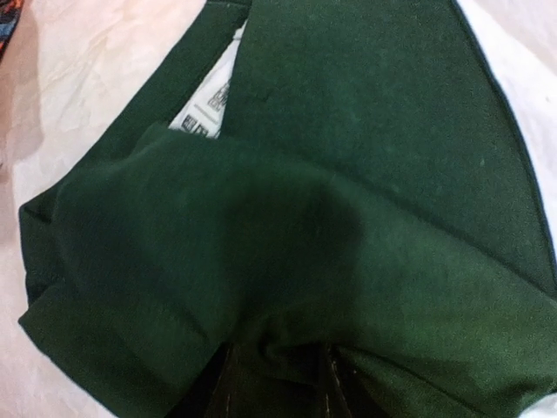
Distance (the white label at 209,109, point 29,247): 9.7 cm.
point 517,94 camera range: 10.8 cm.
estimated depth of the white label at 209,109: 11.2 cm.
